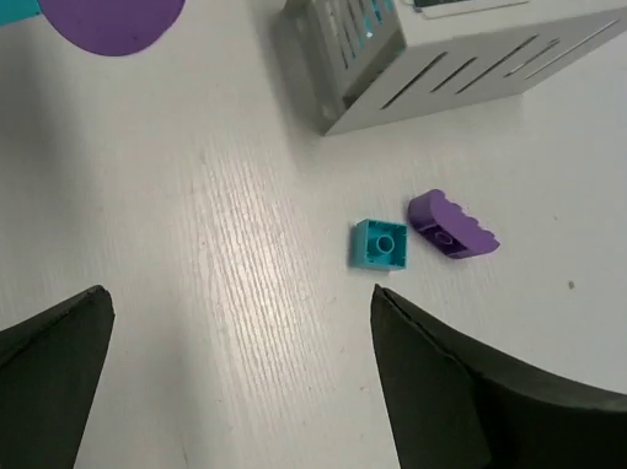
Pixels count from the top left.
Input: If the gripper wants to line up with the small teal square plastic brick at (379, 247), which way should it move laterally?
Output: right
Input: As pictured, is the purple lego at (437, 219) to the left or the right of the gripper fingers?
Output: right
